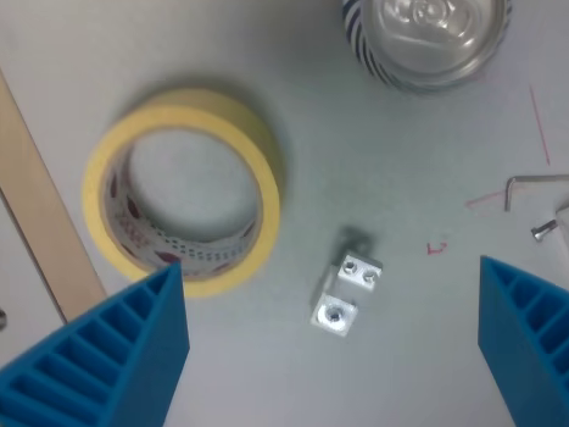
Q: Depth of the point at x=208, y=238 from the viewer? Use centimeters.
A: That's 42.7 centimeters.
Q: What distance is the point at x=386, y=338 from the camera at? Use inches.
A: Approximately 17.4 inches.
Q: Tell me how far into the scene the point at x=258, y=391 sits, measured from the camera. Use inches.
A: About 18.1 inches.
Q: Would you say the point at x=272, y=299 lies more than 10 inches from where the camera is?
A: yes
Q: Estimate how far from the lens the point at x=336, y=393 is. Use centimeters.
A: Depth: 45.6 centimeters.
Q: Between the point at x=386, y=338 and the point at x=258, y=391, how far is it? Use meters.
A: Approximately 0.087 meters.
